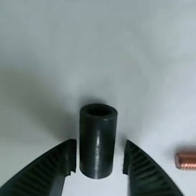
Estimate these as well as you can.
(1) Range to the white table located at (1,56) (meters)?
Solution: 0.105
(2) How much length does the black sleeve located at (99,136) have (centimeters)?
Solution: 4.1
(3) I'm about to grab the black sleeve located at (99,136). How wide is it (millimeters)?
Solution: 19
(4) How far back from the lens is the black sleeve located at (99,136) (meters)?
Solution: 0.110
